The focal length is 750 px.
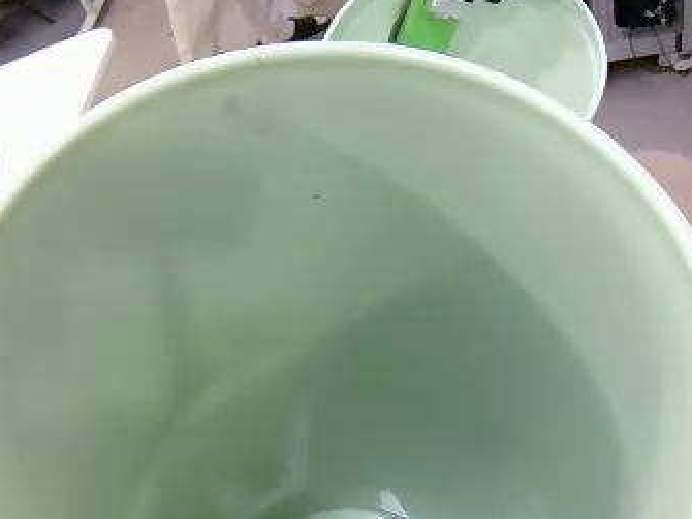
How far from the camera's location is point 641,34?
78.50 inches

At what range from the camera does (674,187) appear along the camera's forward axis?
0.60 metres

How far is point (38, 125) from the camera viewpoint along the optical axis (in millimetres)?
979

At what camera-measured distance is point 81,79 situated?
1.03 metres
